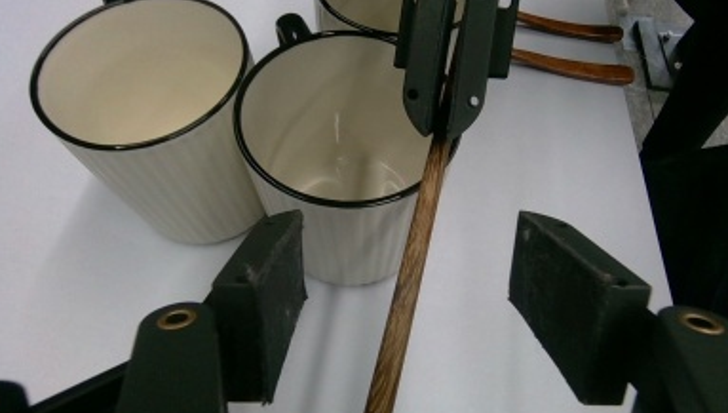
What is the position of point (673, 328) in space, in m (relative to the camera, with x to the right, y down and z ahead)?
(0.046, 0.018, 0.060)

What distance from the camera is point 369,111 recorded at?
216mm

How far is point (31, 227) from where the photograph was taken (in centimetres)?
24.2

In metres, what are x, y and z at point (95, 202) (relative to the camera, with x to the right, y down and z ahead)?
(-0.161, -0.002, 0.249)

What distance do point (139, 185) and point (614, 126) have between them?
294 mm

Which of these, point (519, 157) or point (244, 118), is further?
point (519, 157)

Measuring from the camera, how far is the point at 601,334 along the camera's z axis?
6.8 cm

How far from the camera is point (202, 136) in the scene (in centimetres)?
16.2

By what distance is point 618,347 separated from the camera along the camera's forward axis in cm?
6.8

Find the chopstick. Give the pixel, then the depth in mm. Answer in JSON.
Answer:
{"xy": [411, 261], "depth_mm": 110}

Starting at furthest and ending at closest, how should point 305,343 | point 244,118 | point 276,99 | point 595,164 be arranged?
point 595,164 → point 305,343 → point 276,99 → point 244,118

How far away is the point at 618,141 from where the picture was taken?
27.7 centimetres

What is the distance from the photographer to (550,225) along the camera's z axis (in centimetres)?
8.8

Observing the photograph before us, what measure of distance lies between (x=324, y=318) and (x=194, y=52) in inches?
5.98

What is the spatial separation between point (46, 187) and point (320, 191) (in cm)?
16.8

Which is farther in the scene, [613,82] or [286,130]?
[613,82]

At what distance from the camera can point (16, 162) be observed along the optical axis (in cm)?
26.3

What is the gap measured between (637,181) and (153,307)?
300mm
